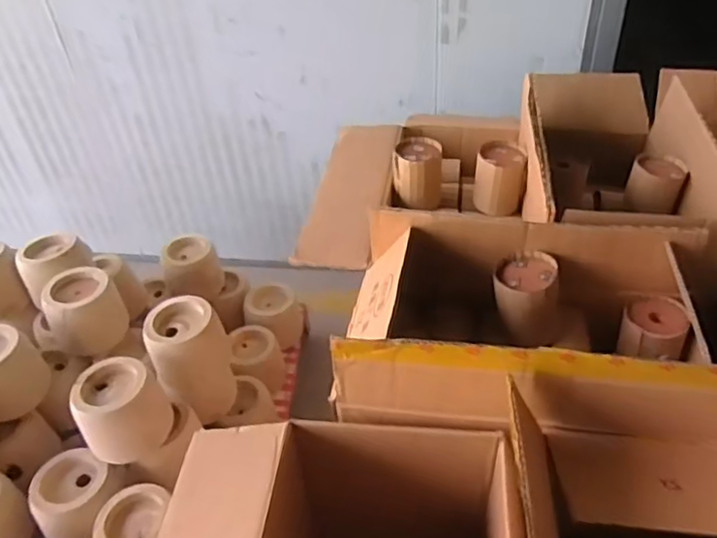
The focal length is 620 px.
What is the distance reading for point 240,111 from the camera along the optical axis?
5.407 ft

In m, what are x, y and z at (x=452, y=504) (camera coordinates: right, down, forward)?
(0.125, 0.312, 0.822)

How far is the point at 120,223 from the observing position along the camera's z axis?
1970mm

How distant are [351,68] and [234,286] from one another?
61.7 centimetres

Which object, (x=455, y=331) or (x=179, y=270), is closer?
(x=455, y=331)

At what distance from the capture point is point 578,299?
0.833 metres

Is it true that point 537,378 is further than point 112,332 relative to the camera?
No

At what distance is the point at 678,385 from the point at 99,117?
159.4 centimetres

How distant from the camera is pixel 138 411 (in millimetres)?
1047

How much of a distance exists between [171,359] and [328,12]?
2.822 feet

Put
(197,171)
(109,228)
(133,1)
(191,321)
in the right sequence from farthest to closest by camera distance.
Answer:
(109,228) > (197,171) > (133,1) > (191,321)

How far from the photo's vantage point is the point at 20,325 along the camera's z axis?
1347mm

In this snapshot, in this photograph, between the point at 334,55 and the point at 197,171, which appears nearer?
the point at 334,55

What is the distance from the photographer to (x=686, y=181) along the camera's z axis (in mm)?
983

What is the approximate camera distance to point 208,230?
1911 mm

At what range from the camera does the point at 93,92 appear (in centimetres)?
166.9

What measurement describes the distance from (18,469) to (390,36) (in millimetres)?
1160

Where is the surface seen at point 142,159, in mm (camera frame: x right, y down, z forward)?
(-610, -312, 1796)

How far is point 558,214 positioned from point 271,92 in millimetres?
1001

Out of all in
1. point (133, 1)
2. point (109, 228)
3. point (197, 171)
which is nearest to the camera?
point (133, 1)

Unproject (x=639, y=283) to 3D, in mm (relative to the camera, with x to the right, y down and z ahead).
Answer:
(382, 20, 826)

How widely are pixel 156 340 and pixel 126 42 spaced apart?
841mm

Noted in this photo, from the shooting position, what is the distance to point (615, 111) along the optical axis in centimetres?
119.6
